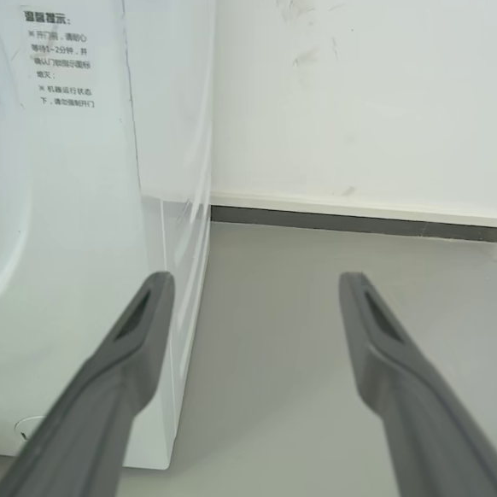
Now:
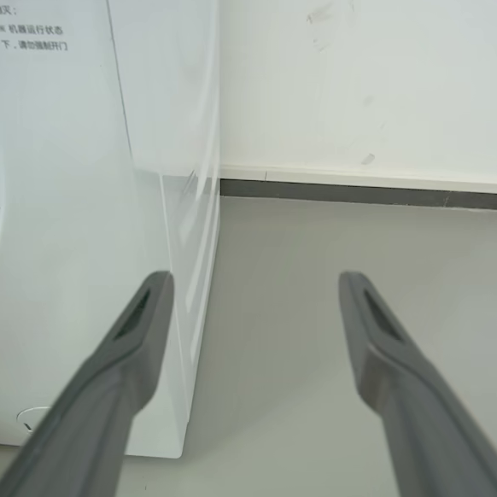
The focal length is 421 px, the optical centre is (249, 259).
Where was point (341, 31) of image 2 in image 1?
[325, 74]
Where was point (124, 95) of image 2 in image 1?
[137, 142]
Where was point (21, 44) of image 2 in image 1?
[56, 101]
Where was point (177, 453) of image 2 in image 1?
[165, 465]
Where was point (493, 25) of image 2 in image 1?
[463, 72]
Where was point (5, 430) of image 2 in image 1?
[2, 440]
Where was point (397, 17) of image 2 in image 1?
[376, 63]
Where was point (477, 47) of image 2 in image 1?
[449, 92]
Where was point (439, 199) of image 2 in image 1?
[416, 229]
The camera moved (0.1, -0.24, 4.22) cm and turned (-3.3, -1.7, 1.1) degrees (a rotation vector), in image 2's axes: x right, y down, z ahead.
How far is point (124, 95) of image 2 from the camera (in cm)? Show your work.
Match in image 1: (137, 142)
Lens distortion: small
With the camera's turn undone = (137, 142) rotated by (3.3, 1.7, -1.1) degrees = (146, 119)
Parallax in y = 119 - 95 = 24 px
Pixels from centre = 119 - 259 = -140 px
Depth = (focal length * move down - pixels from centre * move ahead) / parallax = (421 * (-0.24) - (-140) * 4.22) / 24 = (-101.04 - (-590.8)) / 24 = 489.76 / 24 = 20.4 cm
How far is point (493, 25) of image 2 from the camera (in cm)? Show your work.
Match in image 1: (463, 72)
Lens distortion: too large to triangulate
Estimated depth: about 68.5 cm
